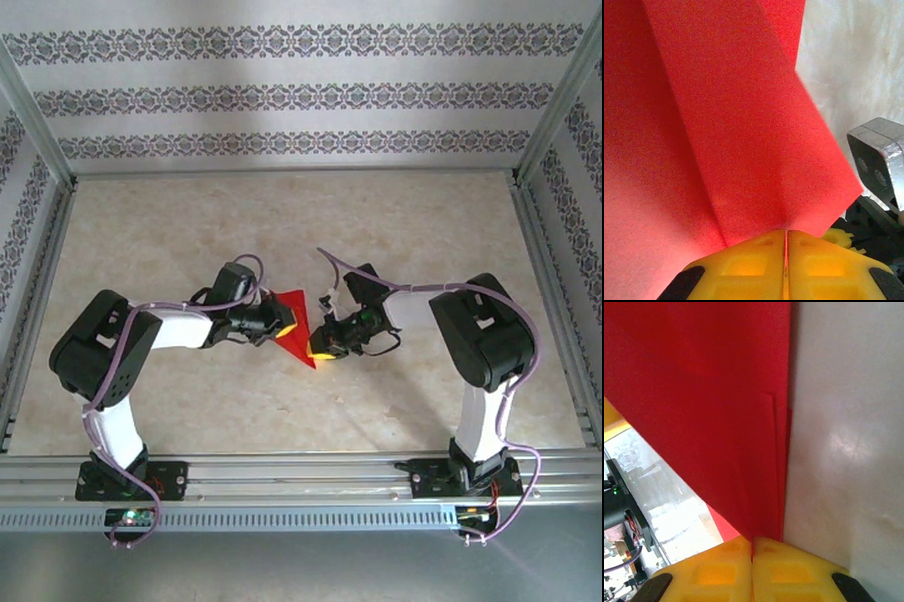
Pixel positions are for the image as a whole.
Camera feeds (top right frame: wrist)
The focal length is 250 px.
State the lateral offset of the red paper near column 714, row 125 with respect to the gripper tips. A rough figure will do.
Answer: Left by 0.02 meters.
